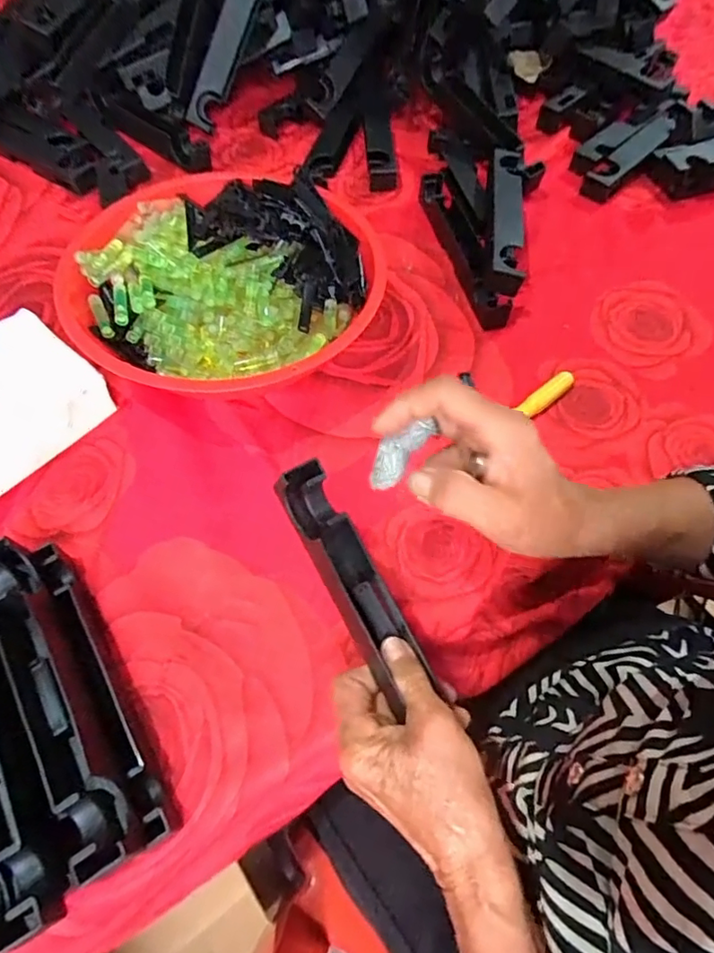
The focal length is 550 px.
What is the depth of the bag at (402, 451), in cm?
30.3
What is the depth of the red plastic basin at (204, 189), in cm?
44.8
